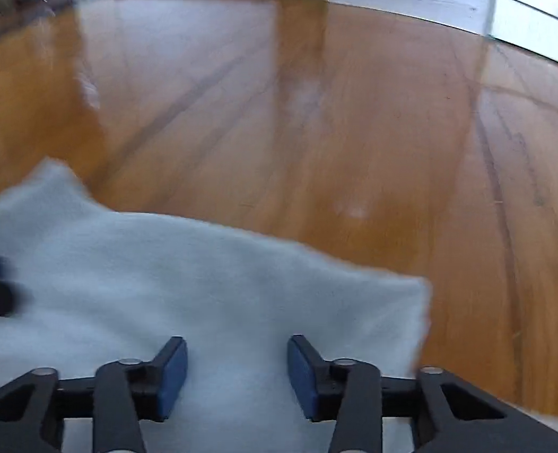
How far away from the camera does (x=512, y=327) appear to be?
0.770 feet

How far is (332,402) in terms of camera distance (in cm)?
9.0

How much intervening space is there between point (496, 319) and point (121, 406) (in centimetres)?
25.2

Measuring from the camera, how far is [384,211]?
33.1cm

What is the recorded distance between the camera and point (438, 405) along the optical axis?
0.074 meters

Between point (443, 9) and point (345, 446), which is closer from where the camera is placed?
point (345, 446)

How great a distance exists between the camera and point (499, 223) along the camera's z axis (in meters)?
0.316

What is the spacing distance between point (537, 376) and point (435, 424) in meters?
0.201

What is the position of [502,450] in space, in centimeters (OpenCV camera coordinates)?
(4.1, 3.8, 5.4)

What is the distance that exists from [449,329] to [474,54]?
2.349 ft

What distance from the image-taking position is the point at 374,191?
355mm

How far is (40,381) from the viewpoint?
0.075 metres

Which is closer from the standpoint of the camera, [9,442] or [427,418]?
[9,442]

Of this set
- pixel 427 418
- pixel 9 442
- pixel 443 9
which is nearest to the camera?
pixel 9 442

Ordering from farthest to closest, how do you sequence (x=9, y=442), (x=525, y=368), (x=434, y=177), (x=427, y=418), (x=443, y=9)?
(x=443, y=9), (x=434, y=177), (x=525, y=368), (x=427, y=418), (x=9, y=442)

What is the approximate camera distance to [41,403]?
0.220 ft

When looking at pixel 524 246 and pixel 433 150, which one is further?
pixel 433 150

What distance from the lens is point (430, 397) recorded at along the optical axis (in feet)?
0.254

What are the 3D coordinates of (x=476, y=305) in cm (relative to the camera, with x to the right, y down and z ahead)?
(14.0, 5.2, 25.1)

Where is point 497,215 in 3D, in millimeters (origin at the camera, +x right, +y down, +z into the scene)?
(199, -14, 324)

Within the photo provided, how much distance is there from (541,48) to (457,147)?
912 millimetres

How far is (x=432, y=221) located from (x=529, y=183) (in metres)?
0.151

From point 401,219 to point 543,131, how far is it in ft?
1.083
